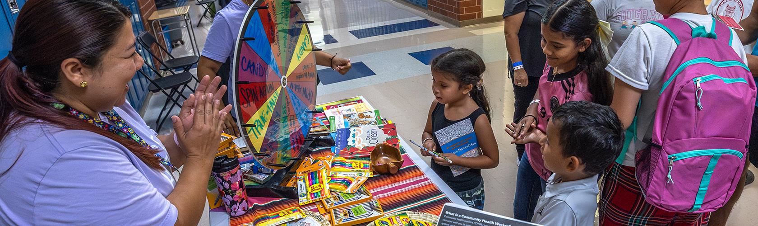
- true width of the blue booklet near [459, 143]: 18.0 centimetres
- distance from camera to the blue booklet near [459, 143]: 197.5 centimetres
